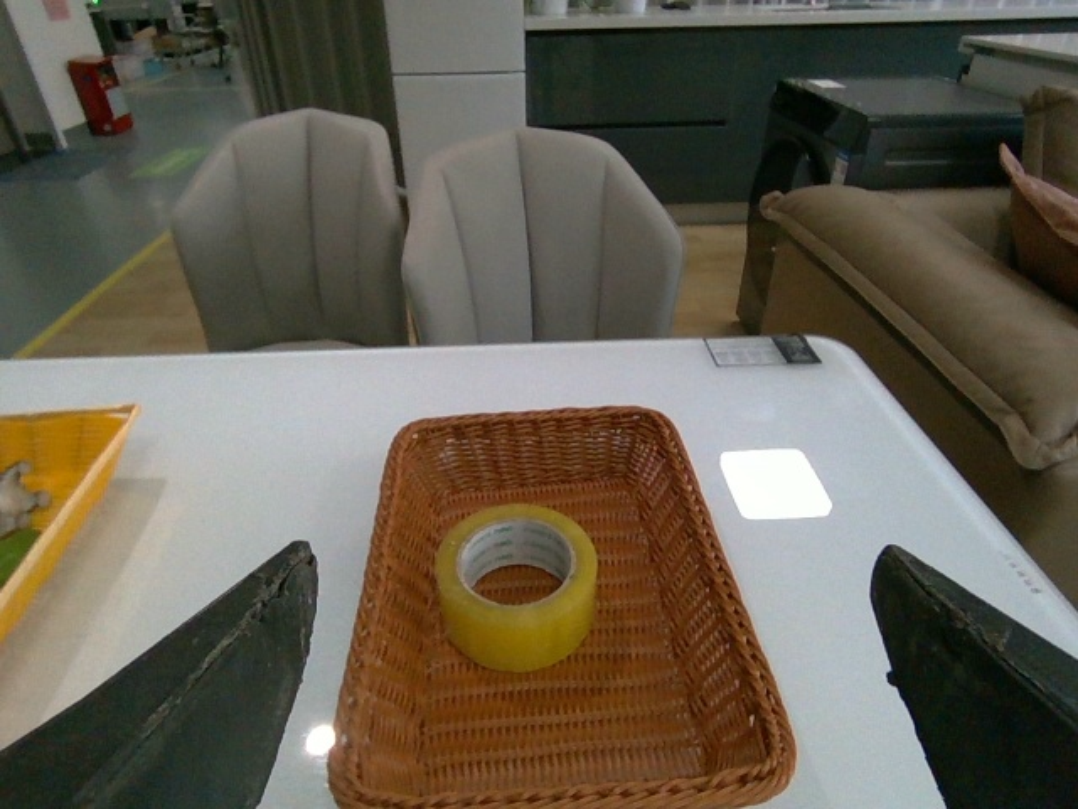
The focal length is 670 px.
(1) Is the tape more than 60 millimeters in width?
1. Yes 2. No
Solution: 1
